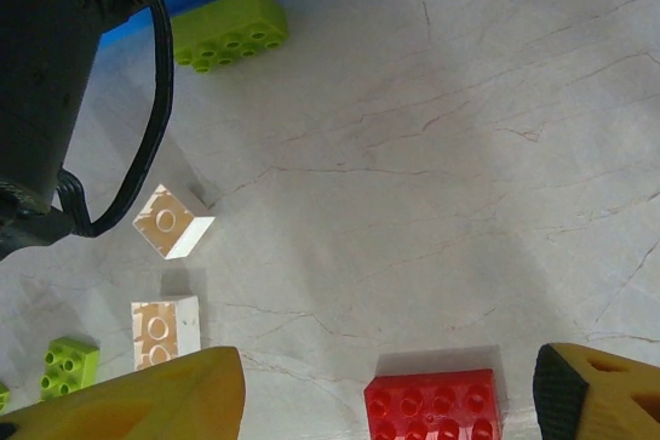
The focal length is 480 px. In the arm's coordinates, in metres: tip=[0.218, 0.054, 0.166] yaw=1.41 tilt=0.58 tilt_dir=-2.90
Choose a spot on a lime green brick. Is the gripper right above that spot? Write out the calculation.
Lime green brick: pixel (70, 359)
Spot straight below the gripper: (465, 280)
Offset right in the image ≈ -0.244 m
Offset up in the image ≈ -0.053 m
Image right, in the arm's axes = (cos(yaw), sin(yaw)) = (cos(1.41), sin(1.41)) = (0.160, 0.987)
Image up, in the arm's axes = (-sin(yaw), cos(yaw)) = (-0.987, 0.160)
Move = offset right × image right + offset up × image up = -0.244 × (0.160, 0.987) + (-0.053) × (-0.987, 0.160) = (0.013, -0.249) m
Target = tip + move = (0.218, 0.054) + (0.013, -0.249) = (0.231, -0.195) m
Distance to move = √(0.013² + (-0.249)²) = 0.249 m
Lined up (within 0.02 m)? 0.249 ≥ 0.02, so no
